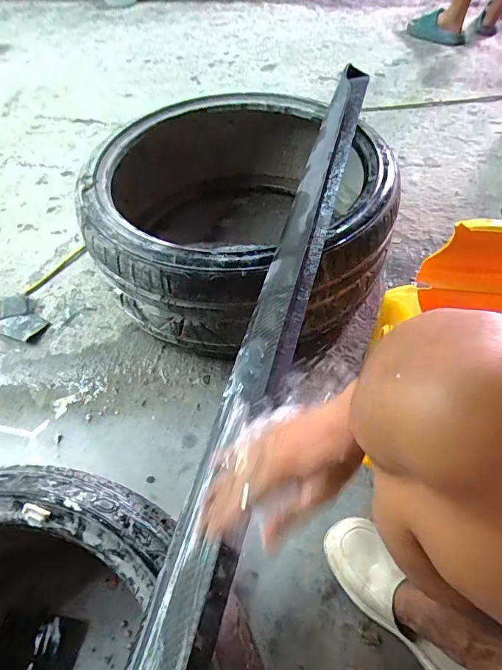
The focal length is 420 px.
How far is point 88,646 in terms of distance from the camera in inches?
22.74

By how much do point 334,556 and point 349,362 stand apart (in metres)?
0.36

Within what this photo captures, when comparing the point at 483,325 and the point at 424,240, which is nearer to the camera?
the point at 483,325

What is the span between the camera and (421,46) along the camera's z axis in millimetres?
1519

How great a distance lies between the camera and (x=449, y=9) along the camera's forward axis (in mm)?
1436

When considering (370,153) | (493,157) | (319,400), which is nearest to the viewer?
(319,400)

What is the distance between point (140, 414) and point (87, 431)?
0.10 meters

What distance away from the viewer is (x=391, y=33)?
1671mm

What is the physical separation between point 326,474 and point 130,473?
480mm

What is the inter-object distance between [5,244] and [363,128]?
943 mm

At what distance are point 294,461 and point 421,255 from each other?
0.80 meters

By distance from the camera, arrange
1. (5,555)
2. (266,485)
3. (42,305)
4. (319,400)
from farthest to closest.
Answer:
(42,305) → (5,555) → (319,400) → (266,485)

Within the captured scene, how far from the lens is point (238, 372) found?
501mm

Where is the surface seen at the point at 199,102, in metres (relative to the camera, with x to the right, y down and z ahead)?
(-0.121, -0.550, 0.991)

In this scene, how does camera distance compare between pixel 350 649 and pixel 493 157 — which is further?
pixel 493 157

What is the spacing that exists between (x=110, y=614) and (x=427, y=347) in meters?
0.63

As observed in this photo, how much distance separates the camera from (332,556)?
0.61 m

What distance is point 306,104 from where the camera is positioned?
0.97 metres

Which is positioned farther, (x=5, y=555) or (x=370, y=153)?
(x=370, y=153)

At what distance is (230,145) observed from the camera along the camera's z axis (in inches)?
42.56

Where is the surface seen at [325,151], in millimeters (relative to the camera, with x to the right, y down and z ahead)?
(133, -326, 744)

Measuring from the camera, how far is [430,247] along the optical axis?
998 millimetres

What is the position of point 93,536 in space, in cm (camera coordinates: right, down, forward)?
(-16.9, 21.7, 45.1)
